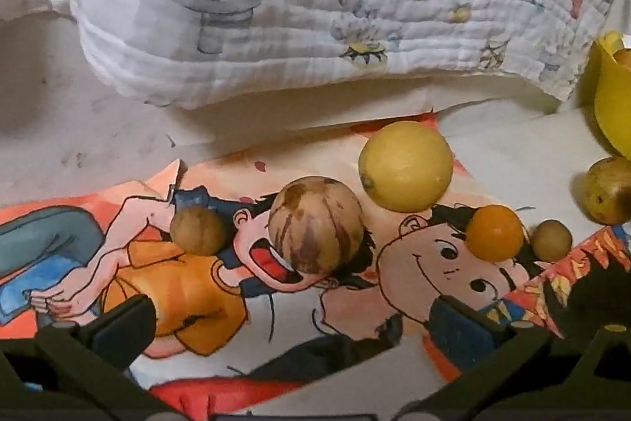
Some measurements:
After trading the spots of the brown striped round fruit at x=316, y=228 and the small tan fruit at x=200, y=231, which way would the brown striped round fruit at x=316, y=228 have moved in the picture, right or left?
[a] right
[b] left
b

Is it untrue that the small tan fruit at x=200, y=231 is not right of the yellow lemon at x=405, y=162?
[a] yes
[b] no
b

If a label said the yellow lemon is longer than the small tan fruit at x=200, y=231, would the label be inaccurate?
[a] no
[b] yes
a

